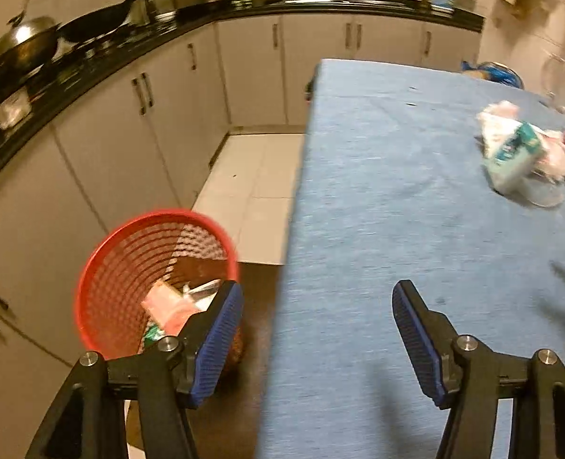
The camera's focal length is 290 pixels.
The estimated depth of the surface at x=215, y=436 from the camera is 324 mm.
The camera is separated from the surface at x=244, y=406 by 355 mm.
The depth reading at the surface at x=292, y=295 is 192 mm.
